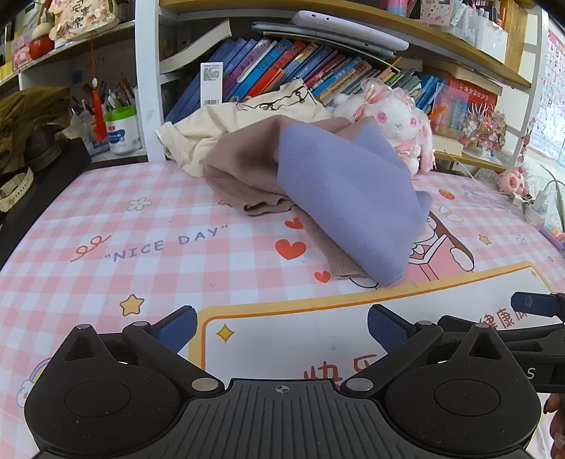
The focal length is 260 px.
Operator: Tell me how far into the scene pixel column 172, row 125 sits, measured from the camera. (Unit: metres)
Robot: Approximately 0.398 m.
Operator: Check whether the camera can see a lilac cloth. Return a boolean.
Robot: True
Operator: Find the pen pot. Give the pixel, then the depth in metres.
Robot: column 122, row 127, 0.454 m
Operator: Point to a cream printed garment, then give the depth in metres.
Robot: column 219, row 120, 0.413 m
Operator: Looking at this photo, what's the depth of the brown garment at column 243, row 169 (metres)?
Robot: Approximately 0.314 m.
